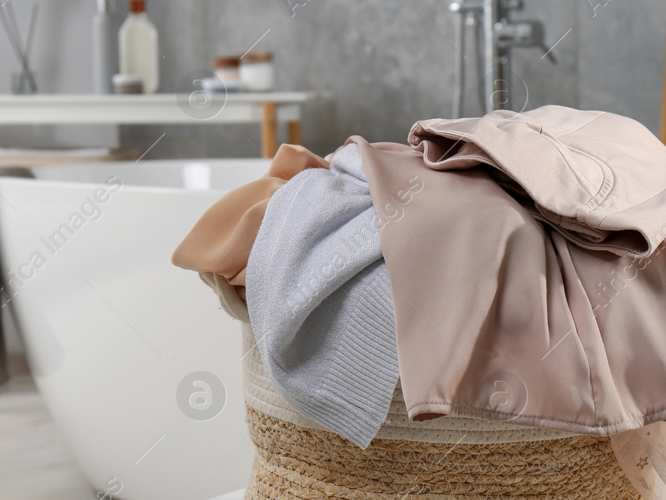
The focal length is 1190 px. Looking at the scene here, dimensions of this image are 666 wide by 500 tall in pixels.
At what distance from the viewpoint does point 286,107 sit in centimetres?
312

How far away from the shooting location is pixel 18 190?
2330mm

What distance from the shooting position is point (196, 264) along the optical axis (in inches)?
40.4

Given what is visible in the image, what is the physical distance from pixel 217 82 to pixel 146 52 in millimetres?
327

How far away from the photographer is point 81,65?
388 centimetres

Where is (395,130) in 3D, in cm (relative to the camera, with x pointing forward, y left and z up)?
(328, -17, 33)

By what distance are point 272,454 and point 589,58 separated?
2.07 meters

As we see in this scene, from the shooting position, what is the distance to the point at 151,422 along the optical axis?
2134 millimetres

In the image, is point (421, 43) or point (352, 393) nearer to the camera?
point (352, 393)

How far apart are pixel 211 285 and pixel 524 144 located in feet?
0.99

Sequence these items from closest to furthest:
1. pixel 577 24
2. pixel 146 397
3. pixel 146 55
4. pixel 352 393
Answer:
1. pixel 352 393
2. pixel 146 397
3. pixel 577 24
4. pixel 146 55

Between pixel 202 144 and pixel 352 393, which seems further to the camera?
pixel 202 144

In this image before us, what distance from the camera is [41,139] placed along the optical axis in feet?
12.5

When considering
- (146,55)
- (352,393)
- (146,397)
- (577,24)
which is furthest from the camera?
(146,55)

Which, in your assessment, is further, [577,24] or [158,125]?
[158,125]

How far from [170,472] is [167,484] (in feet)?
0.11

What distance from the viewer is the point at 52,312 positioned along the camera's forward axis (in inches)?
88.3

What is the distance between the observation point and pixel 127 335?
2.11 m

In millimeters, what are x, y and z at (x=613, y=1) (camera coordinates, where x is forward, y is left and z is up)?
(2800, -663, 587)

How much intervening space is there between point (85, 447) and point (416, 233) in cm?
154

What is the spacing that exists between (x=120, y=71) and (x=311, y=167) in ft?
8.02

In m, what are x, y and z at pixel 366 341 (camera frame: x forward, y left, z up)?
(0.91, -0.03, -0.07)

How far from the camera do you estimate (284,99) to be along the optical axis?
298 cm
